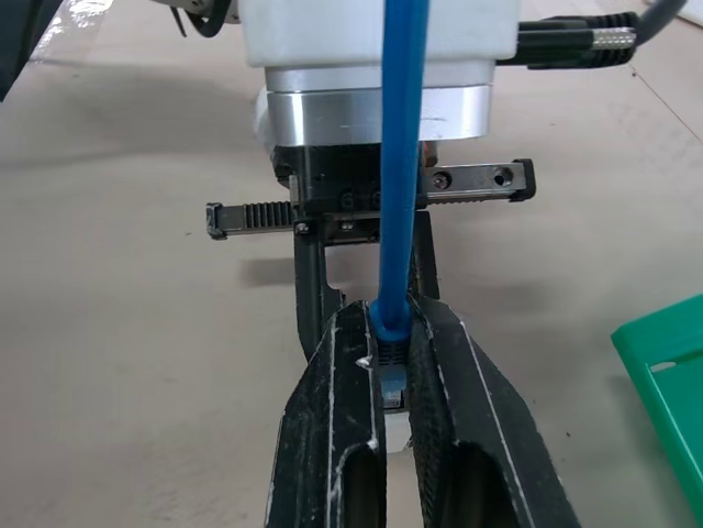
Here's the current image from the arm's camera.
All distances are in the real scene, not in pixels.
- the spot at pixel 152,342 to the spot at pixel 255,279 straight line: 4.2 cm
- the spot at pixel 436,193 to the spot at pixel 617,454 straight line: 9.8 cm
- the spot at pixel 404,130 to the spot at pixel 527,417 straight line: 4.5 cm
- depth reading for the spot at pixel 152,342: 15.1 cm
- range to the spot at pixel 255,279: 16.6 cm
